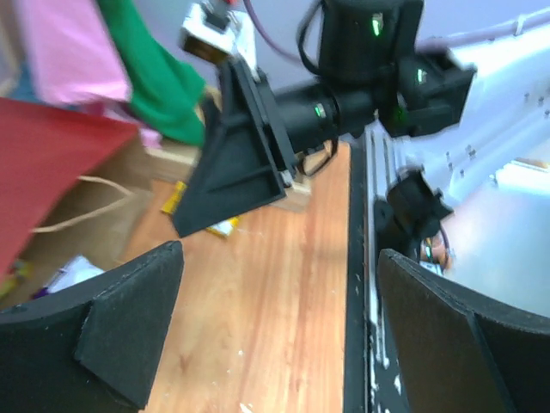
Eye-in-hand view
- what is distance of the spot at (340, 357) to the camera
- 0.450 m.
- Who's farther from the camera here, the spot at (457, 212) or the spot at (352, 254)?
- The spot at (457, 212).
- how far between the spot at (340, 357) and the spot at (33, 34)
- 0.530 m.
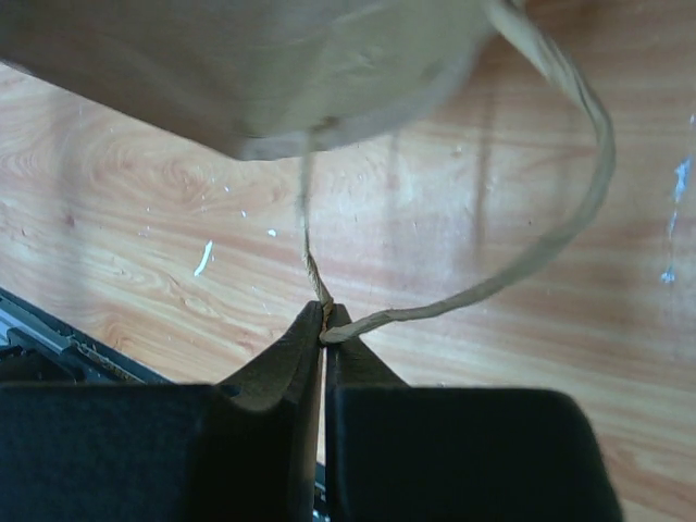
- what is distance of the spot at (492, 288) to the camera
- 0.177 m.
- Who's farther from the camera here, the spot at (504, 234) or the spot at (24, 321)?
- The spot at (24, 321).
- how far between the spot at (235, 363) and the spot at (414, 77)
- 0.214 m.
